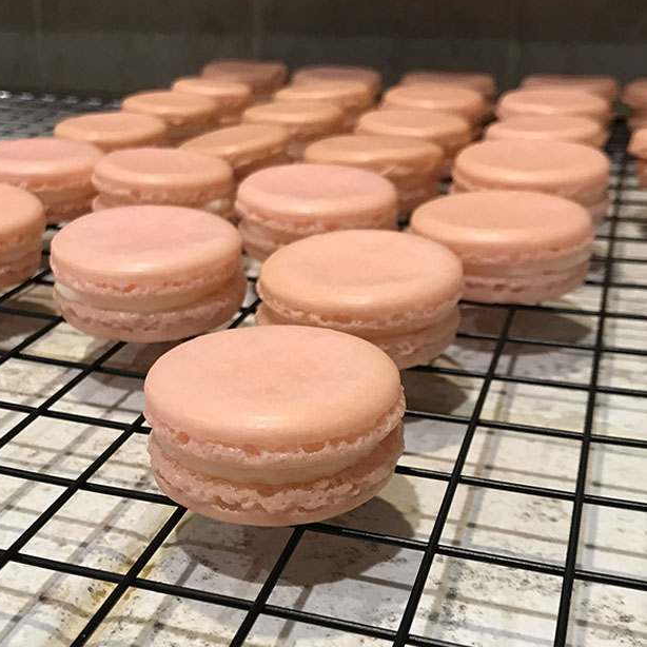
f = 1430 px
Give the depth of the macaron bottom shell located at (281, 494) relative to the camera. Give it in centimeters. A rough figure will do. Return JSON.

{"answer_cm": 25}

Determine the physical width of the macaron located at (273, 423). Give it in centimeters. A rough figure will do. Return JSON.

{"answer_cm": 4}

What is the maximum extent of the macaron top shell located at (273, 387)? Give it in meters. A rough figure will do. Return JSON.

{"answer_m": 0.05}

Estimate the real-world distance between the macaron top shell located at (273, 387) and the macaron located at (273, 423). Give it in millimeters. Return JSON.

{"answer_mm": 12}

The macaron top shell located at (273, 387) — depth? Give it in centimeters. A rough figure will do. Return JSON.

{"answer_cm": 26}

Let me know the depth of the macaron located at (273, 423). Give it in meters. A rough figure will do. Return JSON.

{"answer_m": 0.24}

